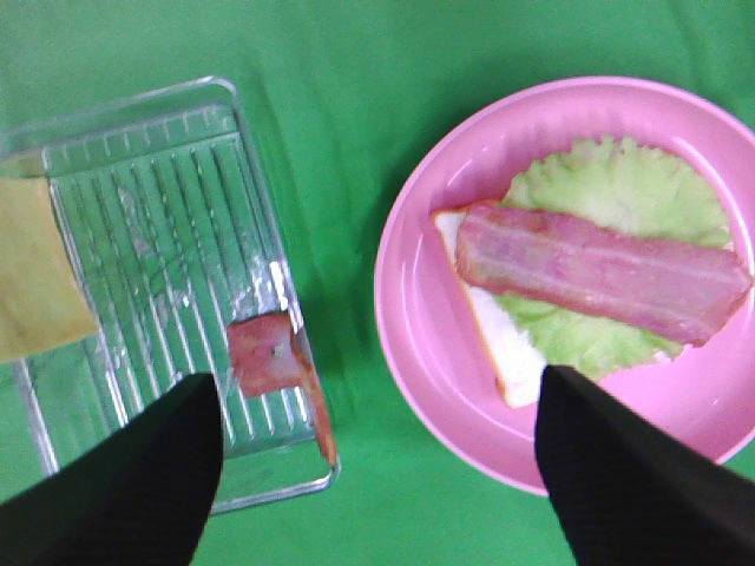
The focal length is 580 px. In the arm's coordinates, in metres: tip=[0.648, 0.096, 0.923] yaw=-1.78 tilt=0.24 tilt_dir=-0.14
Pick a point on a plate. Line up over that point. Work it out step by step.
Plate: at (698, 395)
Where the gripper would land: (374, 283)
Error right in the picture: about 0.170 m
Error up in the picture: about -0.058 m
Picture right, in the arm's axes = (cos(yaw), sin(yaw)) = (cos(-1.78), sin(-1.78)) = (-0.208, -0.978)
Picture up, in the arm's axes = (-sin(yaw), cos(yaw)) = (0.978, -0.208)
Move = error right * picture right + error up * picture up = 0.170 * (-0.208, -0.978) + (-0.058) * (0.978, -0.208) = (-0.092, -0.154) m
Goal = tip + move = (0.648, 0.096) + (-0.092, -0.154) = (0.556, -0.058) m
Distance to move = sqrt((-0.092)^2 + (-0.154)^2) = 0.179 m
Lined up before the move (within 0.02 m)? 0.179 >= 0.02, so no
